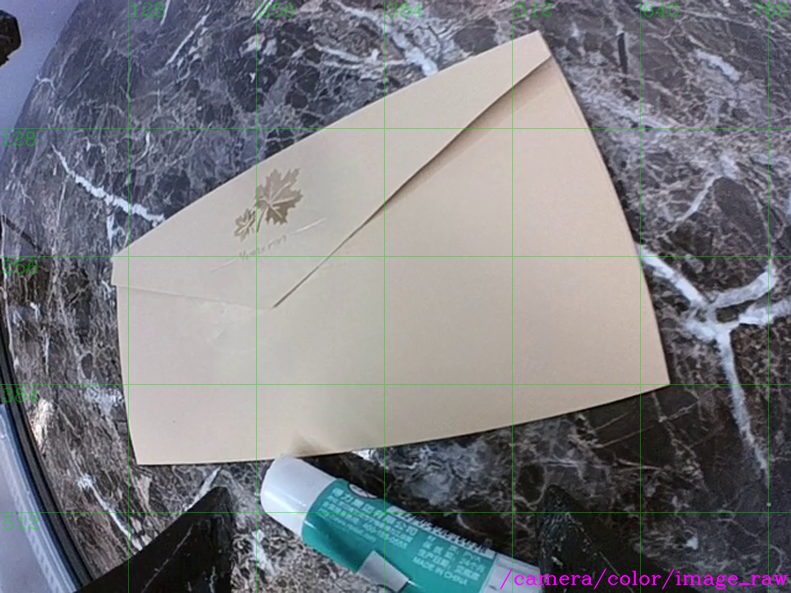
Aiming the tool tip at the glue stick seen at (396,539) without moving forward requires 0.1 in right and 0.5 in down.
